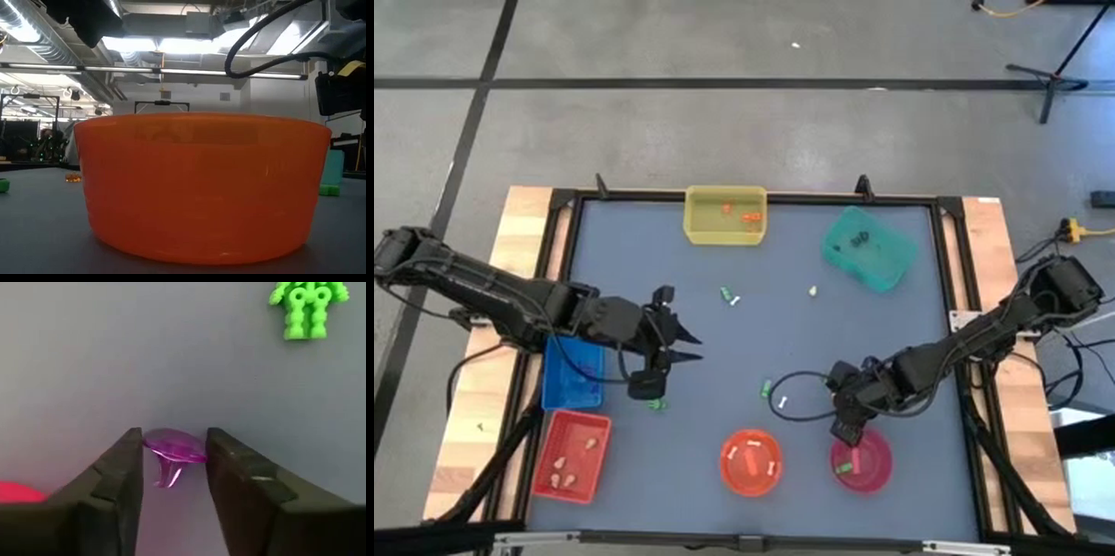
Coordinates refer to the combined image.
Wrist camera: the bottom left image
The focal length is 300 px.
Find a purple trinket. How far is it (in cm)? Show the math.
Pixel: (173, 453)
Edges: (157, 459), (204, 446)
Size in the image = sqrt((204 - 157)^2 + (459 - 446)^2) = 49 px
Physical size: about 1.7 cm
Distance = focal length * physical size / size in the image = 300 * 1.7 / 49 = 10.4 cm
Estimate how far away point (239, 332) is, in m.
0.10
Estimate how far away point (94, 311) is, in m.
0.11
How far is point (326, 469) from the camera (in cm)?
9.7
